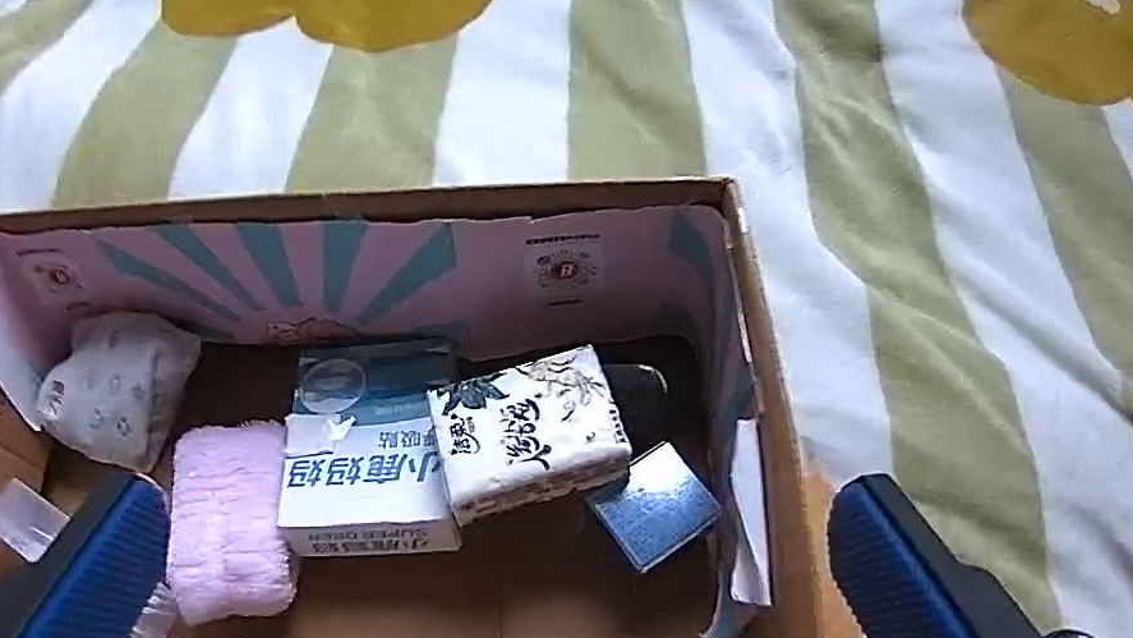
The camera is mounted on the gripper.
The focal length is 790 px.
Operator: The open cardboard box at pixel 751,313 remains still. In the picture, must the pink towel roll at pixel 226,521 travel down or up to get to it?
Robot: up
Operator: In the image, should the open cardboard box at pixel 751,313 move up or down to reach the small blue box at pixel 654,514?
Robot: down
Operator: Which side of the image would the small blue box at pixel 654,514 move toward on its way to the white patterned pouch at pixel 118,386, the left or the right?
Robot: left
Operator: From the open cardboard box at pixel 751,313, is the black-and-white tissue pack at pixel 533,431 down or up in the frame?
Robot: down
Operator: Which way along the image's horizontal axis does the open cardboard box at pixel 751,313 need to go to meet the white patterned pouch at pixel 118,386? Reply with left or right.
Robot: left
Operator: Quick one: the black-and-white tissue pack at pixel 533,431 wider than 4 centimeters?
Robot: yes
